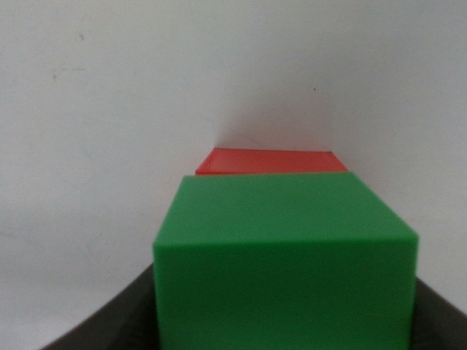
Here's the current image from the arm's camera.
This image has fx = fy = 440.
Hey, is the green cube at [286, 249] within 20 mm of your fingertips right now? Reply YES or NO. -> NO
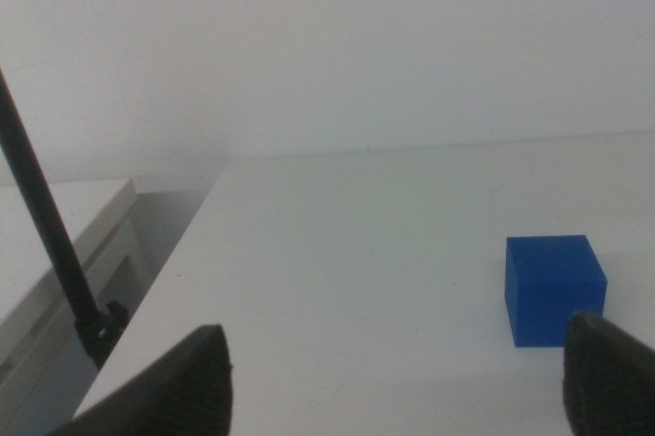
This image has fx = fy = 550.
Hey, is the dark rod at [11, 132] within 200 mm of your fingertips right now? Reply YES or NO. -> NO
